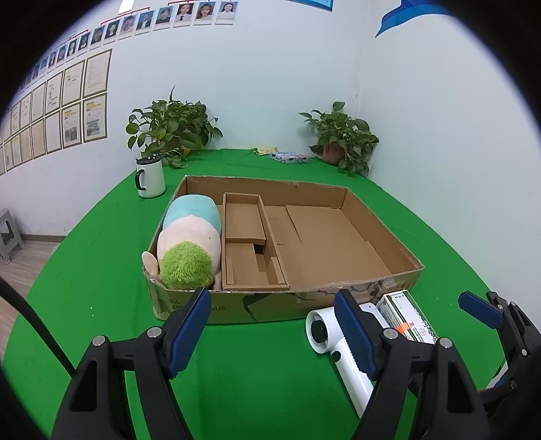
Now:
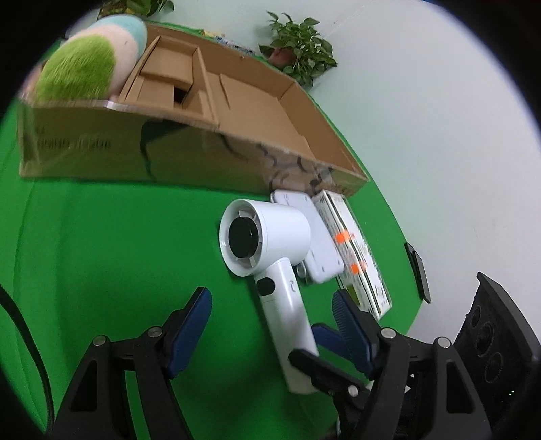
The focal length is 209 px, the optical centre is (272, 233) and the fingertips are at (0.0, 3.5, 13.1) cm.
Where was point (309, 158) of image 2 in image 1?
[360, 283]
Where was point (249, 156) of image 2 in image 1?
[314, 298]
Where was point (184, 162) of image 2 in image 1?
[274, 310]
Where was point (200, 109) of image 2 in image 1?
[275, 276]
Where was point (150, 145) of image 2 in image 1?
[250, 306]
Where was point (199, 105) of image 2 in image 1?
[274, 269]
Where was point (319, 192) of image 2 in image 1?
[381, 297]
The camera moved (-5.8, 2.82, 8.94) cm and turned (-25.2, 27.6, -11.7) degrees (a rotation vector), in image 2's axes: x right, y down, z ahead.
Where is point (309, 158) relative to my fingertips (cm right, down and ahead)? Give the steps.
In image 1: (360, 283)
Lens distortion: too large to triangulate
Depth ≈ 20.2 cm
Right of the camera ≈ 3.8 cm
Down from the camera ≈ -7.7 cm
Offset = (right, down, depth) - fingertips = (3.8, -7.7, 20.2) - (0.0, 3.5, 13.1) = (3.8, -11.2, 7.1) cm
Between the fingers? no
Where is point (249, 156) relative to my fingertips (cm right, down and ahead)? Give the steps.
In image 1: (314, 298)
Lens distortion: too large to triangulate
Depth ≈ 16.9 cm
Right of the camera ≈ -2.0 cm
Down from the camera ≈ -6.6 cm
Offset = (right, down, depth) - fingertips = (-2.0, -6.6, 16.9) - (0.0, 3.5, 13.1) = (-2.0, -10.1, 3.8) cm
Between the fingers? no
